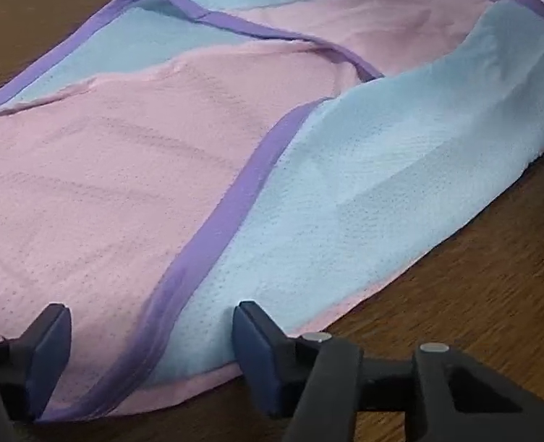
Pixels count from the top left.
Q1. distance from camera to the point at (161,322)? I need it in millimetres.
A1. 164mm

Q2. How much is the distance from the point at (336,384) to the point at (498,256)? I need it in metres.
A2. 0.158m

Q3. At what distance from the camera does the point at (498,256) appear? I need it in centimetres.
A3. 21.9cm

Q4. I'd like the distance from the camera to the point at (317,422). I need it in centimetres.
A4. 7.7cm

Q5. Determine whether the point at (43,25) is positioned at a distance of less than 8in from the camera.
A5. no

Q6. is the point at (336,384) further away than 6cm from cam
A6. yes

